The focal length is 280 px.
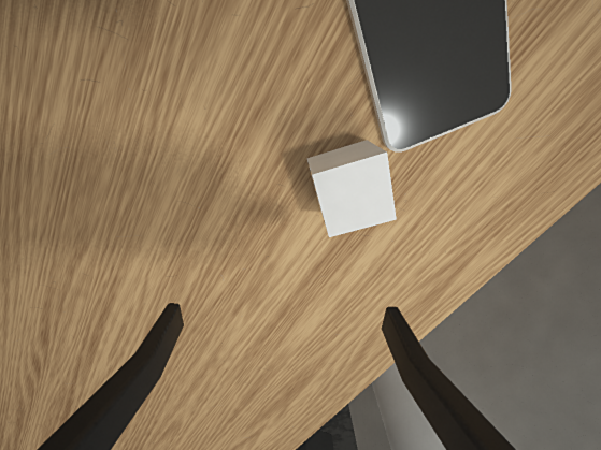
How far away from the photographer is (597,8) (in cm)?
16.3

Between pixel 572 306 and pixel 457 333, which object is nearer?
pixel 572 306

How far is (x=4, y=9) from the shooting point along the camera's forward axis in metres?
0.144

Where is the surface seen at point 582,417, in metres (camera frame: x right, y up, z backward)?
(0.379, -0.262, -0.392)

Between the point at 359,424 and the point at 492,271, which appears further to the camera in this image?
the point at 359,424

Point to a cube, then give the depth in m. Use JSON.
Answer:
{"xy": [353, 187], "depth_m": 0.156}

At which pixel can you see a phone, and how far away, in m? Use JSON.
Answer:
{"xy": [431, 53], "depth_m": 0.159}

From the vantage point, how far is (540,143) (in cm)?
19.3

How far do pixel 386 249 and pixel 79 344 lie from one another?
0.962ft

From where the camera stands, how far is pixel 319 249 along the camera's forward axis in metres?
0.218

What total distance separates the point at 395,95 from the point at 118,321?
0.280 meters

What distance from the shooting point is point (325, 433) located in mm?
1436

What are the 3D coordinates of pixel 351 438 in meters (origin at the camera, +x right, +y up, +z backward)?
(0.266, -1.162, -1.484)

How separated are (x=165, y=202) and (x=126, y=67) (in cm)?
8.3

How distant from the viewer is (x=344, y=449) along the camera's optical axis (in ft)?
5.016

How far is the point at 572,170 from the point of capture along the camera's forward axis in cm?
20.2

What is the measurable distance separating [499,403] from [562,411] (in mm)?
85

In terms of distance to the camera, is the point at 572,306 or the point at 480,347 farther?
the point at 480,347

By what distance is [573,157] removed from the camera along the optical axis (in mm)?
198
